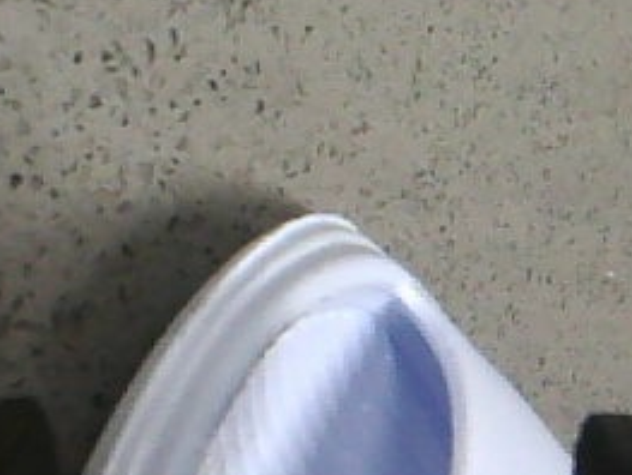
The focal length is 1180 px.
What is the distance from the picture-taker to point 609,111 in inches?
13.17

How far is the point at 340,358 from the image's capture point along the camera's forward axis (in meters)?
0.192

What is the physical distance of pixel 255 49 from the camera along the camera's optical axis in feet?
0.656

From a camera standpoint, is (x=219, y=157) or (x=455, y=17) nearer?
(x=219, y=157)

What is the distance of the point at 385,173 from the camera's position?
237 millimetres

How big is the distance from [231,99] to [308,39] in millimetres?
25

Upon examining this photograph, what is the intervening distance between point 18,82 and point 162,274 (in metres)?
0.040

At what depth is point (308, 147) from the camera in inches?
8.45

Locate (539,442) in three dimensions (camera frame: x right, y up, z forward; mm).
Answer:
(37, -34, 198)

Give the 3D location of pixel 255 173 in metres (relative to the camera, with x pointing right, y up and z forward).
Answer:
(-0.010, 0.011, 0.202)

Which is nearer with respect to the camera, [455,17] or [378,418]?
[378,418]

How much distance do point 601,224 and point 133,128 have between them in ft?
0.630

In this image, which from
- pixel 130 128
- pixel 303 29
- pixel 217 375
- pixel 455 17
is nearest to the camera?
pixel 217 375

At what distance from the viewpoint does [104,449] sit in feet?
0.460

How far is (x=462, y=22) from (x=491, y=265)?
0.188 ft

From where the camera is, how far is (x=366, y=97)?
9.03 inches

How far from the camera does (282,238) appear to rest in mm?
173

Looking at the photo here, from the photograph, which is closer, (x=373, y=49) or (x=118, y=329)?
(x=118, y=329)

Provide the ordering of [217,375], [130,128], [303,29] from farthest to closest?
[303,29] > [130,128] > [217,375]

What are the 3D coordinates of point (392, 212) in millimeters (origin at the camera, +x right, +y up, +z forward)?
(16, 5, 240)

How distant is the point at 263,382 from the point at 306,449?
0.021 m

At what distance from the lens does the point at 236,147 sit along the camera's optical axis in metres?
0.197

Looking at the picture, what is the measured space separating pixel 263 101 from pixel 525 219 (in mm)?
110
